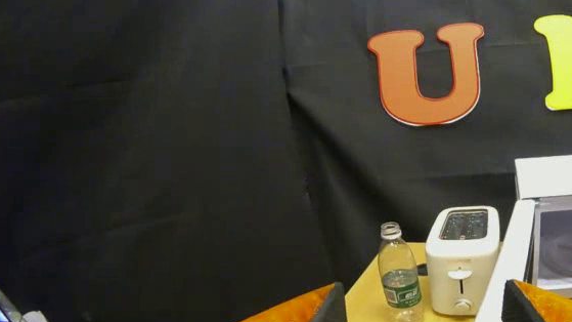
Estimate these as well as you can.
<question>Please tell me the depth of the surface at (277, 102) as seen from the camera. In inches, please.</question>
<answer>37.2 inches</answer>
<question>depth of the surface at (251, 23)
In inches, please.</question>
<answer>35.1 inches</answer>
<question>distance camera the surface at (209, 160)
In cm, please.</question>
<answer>86.3 centimetres</answer>
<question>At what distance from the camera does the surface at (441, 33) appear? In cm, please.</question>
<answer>76.5 centimetres</answer>
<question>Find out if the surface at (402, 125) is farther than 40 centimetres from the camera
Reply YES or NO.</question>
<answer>YES</answer>
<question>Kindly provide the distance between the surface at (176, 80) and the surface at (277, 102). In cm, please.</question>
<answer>30.8 centimetres</answer>
